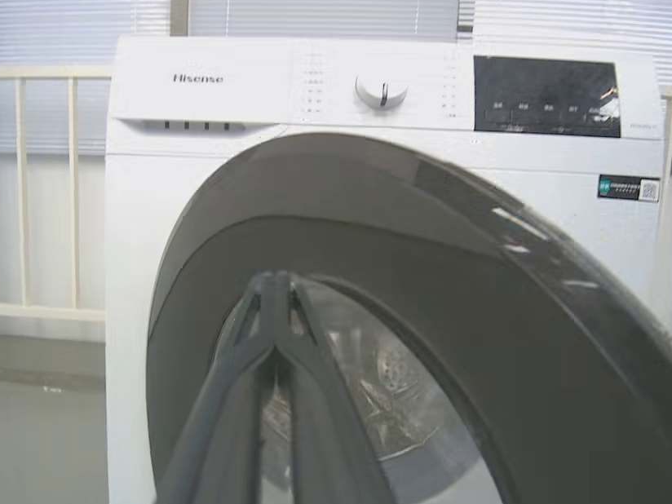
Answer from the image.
Which way would you flick the round dial, left or right from the camera's view, to shrink its gap to the Hisense logo?
left
Which edge should a side-to-side scan start from, right or left, if the Hisense logo is meant to come after the black display?
right
If a vertical line is drawn on the image halfway between the black display and the round dial, is the round dial to its right or left?
left
